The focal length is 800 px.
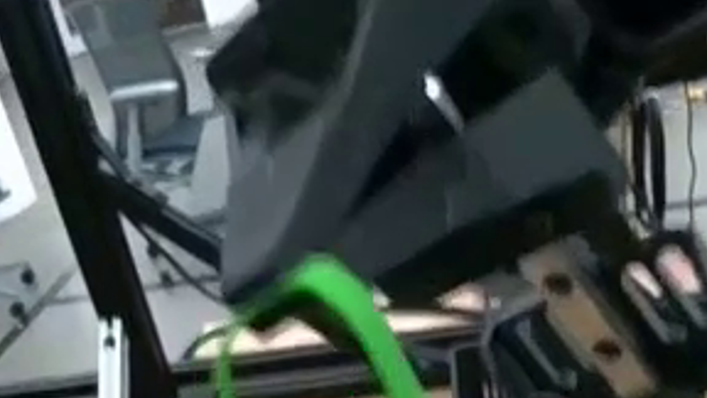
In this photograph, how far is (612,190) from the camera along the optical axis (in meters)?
0.158

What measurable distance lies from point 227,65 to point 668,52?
0.304ft

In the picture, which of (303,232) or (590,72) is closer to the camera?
(303,232)

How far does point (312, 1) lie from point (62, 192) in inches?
20.29

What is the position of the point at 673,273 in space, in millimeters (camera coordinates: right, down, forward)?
(72, 17, 186)

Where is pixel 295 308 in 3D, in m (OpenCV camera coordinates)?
(-0.008, 0.016, 0.113)

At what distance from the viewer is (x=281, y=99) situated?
159 millimetres

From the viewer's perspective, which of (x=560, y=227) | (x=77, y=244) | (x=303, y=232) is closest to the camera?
(x=303, y=232)

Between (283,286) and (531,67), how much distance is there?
0.277ft

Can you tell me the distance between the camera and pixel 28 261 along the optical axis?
3.795 m

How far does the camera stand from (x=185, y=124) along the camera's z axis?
3.444 meters

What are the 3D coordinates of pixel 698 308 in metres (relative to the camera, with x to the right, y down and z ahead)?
(0.077, 0.025, 0.184)

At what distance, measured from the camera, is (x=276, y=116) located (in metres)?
0.151

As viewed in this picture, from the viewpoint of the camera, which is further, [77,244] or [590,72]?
[77,244]

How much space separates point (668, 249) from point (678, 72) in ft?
0.127

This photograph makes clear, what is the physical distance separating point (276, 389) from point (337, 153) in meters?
0.593

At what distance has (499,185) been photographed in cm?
14.8

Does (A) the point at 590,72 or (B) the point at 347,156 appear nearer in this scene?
(B) the point at 347,156

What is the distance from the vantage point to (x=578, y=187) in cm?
15.4

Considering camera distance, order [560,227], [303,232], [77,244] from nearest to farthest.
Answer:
[303,232], [560,227], [77,244]

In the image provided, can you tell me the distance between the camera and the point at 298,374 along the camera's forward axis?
70.2 centimetres

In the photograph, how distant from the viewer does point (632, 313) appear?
185 mm

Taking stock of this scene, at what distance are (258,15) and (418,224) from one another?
57 millimetres
